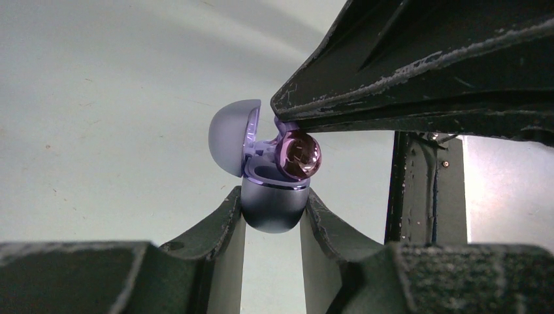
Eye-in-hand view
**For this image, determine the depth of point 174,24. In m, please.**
about 0.457 m

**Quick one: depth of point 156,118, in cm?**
about 38.4 cm

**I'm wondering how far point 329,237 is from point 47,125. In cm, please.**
about 40.3 cm

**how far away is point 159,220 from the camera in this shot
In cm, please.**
about 33.4 cm

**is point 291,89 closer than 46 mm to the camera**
nope

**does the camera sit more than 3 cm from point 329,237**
yep

